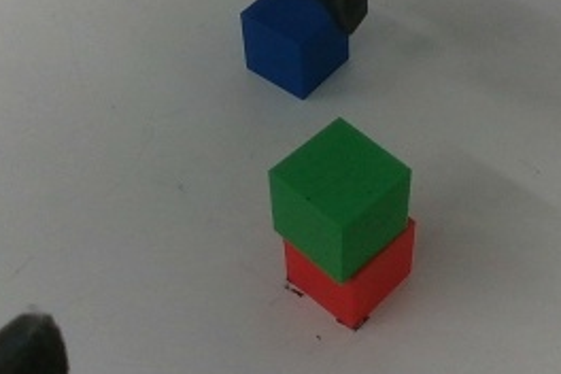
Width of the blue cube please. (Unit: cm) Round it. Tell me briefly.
About 6 cm across.
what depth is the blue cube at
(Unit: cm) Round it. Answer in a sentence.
The depth is 58 cm.
